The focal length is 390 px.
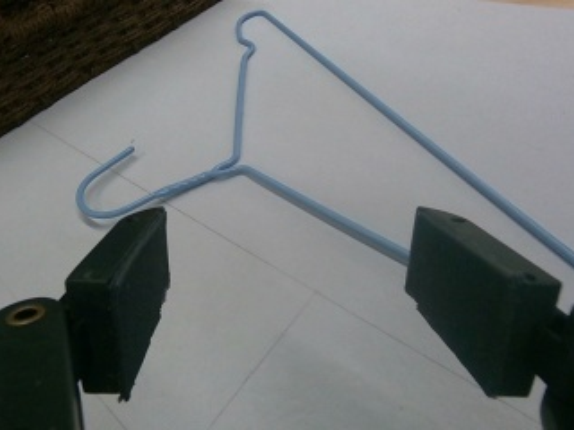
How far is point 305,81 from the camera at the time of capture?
0.292 m

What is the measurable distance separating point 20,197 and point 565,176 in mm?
320

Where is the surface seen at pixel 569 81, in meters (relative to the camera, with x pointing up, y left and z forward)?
(0.082, -0.173, 0.254)

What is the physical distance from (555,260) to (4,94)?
371 mm

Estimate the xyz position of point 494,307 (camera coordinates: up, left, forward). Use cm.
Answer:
(-1.7, -3.7, 7.4)

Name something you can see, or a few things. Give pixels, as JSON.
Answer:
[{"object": "hanger", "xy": [305, 203]}]

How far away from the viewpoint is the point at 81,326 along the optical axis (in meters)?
0.065

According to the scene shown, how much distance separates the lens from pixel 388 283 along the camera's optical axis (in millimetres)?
178

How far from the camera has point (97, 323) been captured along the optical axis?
0.065 metres

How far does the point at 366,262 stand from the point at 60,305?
0.472 ft

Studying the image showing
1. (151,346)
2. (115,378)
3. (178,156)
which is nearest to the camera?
(115,378)

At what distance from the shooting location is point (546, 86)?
254mm

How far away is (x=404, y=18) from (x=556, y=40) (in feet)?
0.360

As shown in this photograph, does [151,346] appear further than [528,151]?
No

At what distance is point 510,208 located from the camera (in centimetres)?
19.5

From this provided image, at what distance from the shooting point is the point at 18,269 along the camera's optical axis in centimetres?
20.6

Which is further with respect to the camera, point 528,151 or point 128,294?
point 528,151

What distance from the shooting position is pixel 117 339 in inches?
2.62
